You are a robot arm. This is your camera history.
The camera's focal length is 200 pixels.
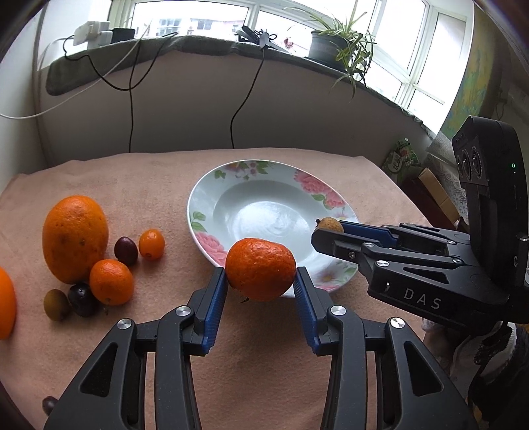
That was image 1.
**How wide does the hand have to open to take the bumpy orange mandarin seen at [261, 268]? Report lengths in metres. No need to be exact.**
0.04 m.

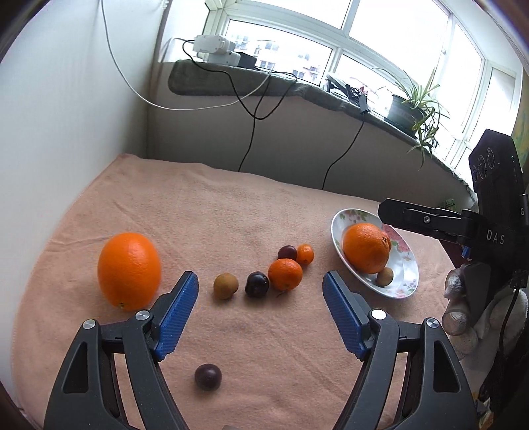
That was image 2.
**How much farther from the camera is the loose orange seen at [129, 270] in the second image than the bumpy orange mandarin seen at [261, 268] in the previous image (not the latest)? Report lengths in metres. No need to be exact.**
0.03 m.

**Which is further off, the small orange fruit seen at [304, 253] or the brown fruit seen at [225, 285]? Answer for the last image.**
The small orange fruit.

